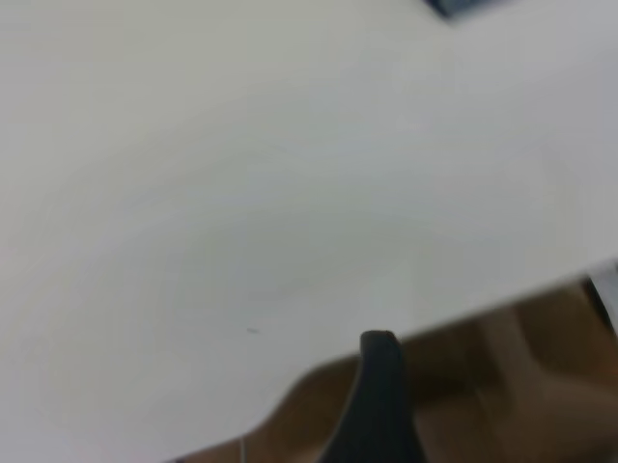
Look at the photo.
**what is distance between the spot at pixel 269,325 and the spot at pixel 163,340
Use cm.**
About 6.7 centimetres.

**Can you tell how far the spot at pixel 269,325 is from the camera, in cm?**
About 37.6 centimetres.

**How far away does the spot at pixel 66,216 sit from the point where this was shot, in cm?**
About 40.5 centimetres.

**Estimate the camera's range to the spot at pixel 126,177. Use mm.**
About 412 millimetres.

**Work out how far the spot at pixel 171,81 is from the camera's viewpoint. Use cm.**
About 43.5 centimetres.

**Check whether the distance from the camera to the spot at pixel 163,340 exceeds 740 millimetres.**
No.

